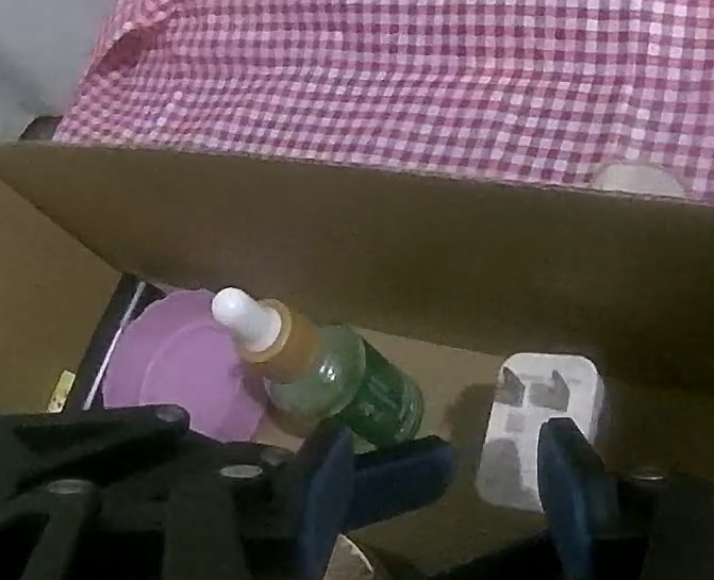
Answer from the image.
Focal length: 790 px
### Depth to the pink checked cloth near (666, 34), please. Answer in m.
~0.276 m

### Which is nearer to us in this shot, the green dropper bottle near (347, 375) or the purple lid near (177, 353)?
the green dropper bottle

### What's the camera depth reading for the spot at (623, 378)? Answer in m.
~0.238 m

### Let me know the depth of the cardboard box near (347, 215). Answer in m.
~0.216 m

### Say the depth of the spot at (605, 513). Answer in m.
~0.093 m

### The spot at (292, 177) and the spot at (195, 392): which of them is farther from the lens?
the spot at (195, 392)

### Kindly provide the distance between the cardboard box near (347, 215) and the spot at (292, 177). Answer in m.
~0.019 m

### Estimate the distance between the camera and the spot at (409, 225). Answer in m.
~0.205 m

